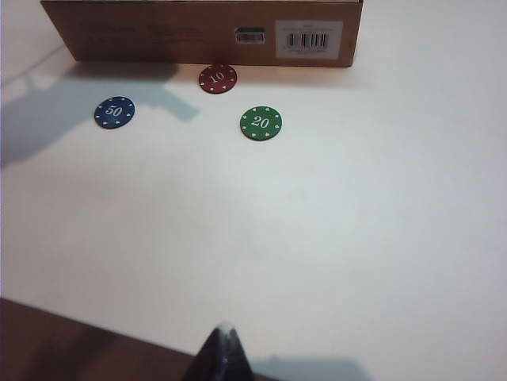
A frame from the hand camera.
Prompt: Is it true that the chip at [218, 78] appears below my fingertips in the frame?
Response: No.

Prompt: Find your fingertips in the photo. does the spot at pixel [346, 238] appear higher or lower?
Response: Higher.

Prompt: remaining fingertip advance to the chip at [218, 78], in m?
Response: 0.302 meters.

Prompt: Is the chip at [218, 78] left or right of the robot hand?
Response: Left.

